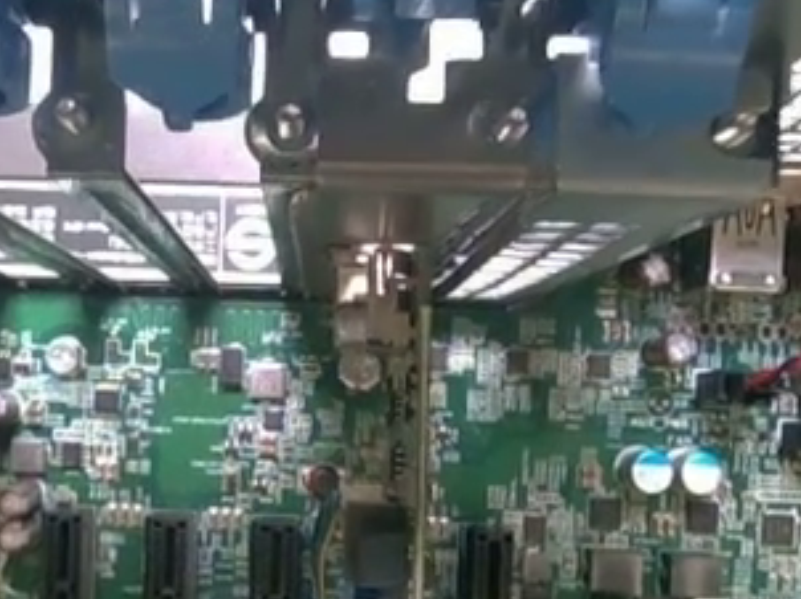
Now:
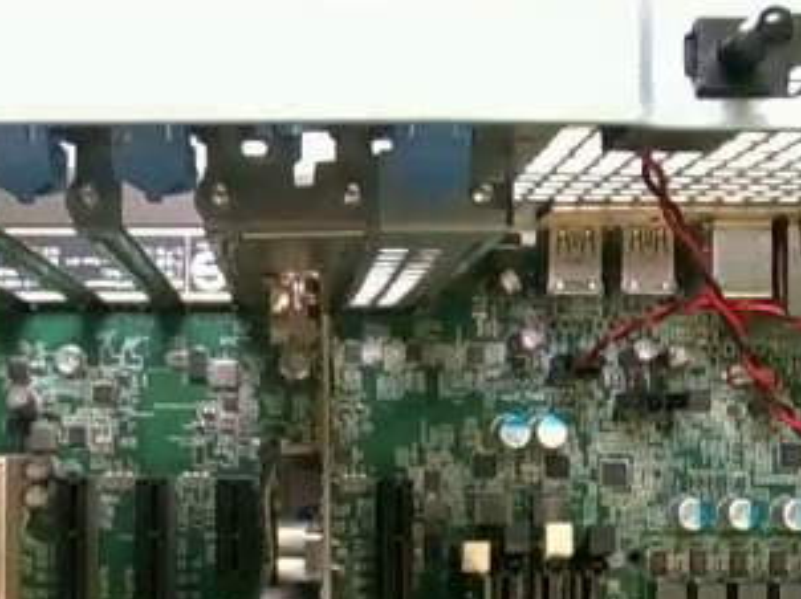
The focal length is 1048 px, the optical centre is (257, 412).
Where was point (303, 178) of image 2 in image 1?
[427, 95]
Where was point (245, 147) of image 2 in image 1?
[333, 41]
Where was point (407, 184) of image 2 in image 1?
[613, 110]
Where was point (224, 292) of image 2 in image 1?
[270, 273]
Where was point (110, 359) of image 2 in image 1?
[117, 356]
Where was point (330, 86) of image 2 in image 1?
out of view
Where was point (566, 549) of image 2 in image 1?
out of view
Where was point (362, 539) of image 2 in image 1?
out of view
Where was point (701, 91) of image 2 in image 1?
out of view
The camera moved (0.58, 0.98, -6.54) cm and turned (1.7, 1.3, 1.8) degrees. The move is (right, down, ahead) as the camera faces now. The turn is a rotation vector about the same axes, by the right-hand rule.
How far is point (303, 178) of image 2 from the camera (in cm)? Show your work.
Same point in image 1: (427, 95)
Lens distortion: small
Without the rotation = (427, 95) rotated by (-1.7, -1.3, -1.8) degrees = (392, 125)
Parallax in x = 392 − 303 = 89 px
Pixels from centre = 392 − 257 = 135 px
Depth = (focal length × move right − pixels from centre × move ahead) ÷ parallax = (1048 × 0.58 − 135 × (-6.54)) ÷ 89 = (607.84 − (-882.9)) ÷ 89 = 1490.74 ÷ 89 = 16.7 cm
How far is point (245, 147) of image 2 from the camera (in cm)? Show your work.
Same point in image 1: (333, 41)
Lens distortion: small
Without the rotation = (333, 41) rotated by (-1.7, -1.3, -1.8) degrees = (297, 74)
Parallax in y = 74 − 147 = -73 px
Pixels from centre = 74 − 412 = -338 px
Depth = (focal length × move down − pixels from centre × move ahead) ÷ parallax = (1048 × 0.98 − (-338) × (-6.54)) ÷ (-73) = (1027.04 − 2210.52) ÷ (-73) = -1183.48 ÷ (-73) = 16.2 cm
